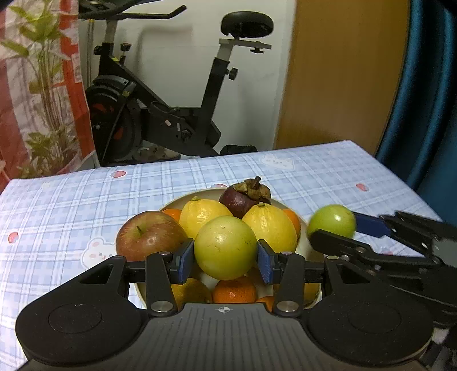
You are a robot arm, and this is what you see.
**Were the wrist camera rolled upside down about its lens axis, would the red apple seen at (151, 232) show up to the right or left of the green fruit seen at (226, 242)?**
right

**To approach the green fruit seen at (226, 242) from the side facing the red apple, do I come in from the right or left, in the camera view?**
left

